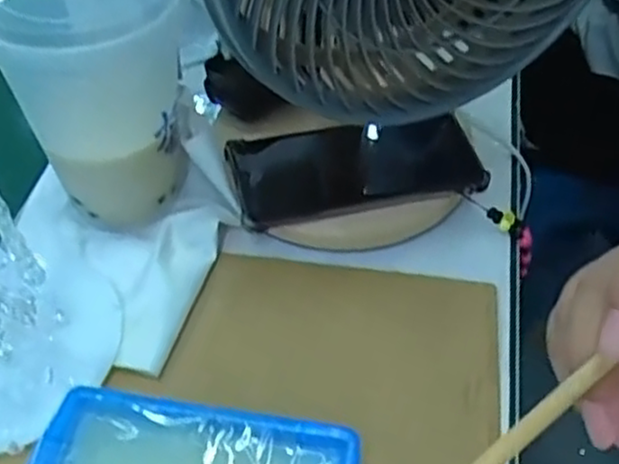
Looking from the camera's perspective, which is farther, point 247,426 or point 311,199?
point 311,199

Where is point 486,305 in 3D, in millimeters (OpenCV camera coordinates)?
(112, 47, 463)

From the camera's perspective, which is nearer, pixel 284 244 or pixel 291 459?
pixel 291 459

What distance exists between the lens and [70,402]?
35.2cm

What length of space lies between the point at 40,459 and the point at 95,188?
7.63 inches

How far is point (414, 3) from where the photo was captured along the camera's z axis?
339 millimetres

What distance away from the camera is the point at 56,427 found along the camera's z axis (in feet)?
1.133

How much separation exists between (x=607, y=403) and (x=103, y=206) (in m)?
0.350

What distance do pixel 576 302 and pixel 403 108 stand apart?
0.550 ft

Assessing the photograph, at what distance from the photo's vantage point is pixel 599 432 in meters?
0.227

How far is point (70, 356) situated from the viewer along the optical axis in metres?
0.414

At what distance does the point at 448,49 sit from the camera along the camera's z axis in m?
0.360

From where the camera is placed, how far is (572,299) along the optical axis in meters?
0.236

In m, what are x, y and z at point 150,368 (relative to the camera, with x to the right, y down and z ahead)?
(-0.090, 0.077, 0.415)

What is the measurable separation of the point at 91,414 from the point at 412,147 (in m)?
0.258

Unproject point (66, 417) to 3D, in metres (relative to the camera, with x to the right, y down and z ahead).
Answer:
(-0.114, 0.087, 0.348)

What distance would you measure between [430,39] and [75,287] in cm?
25.9

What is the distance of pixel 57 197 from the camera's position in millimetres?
514

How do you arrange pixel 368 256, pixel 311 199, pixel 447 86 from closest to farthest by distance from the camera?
pixel 447 86, pixel 368 256, pixel 311 199

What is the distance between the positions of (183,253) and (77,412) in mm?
142

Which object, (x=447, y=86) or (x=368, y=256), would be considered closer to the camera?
(x=447, y=86)

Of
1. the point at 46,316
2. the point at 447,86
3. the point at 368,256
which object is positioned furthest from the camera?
the point at 368,256

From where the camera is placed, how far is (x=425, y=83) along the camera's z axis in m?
0.365
